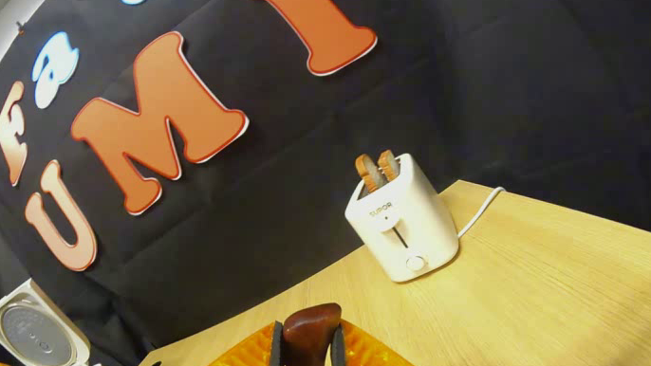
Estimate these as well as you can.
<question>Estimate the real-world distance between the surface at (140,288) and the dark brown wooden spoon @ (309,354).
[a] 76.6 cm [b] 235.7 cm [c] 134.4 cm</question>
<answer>a</answer>
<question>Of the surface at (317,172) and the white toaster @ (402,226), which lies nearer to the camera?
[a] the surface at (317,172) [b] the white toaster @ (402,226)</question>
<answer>b</answer>
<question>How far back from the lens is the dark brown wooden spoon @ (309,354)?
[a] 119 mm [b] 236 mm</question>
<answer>a</answer>
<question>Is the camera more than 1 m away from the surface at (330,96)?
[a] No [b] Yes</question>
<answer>a</answer>
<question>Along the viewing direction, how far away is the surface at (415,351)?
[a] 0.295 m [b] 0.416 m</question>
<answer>a</answer>
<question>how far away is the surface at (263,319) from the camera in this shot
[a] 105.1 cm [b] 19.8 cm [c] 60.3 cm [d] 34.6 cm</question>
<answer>c</answer>
